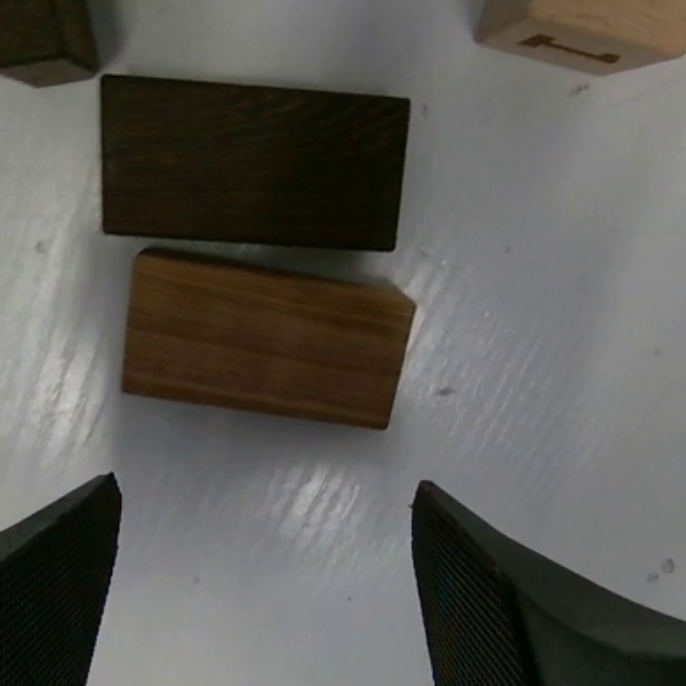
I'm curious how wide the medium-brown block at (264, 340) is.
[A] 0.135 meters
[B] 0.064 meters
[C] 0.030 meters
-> [C] 0.030 meters
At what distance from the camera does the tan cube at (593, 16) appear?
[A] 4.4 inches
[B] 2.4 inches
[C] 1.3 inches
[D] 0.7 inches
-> [A] 4.4 inches
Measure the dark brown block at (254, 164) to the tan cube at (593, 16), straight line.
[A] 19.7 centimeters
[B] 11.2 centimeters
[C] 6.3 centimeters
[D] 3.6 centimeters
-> [C] 6.3 centimeters
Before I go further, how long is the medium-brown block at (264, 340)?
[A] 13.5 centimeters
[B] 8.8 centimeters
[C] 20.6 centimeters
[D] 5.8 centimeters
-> [D] 5.8 centimeters
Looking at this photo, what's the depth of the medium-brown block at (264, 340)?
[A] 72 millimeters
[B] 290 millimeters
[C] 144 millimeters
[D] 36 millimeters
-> [C] 144 millimeters
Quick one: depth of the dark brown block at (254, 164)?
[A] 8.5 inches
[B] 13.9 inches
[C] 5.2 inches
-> [C] 5.2 inches
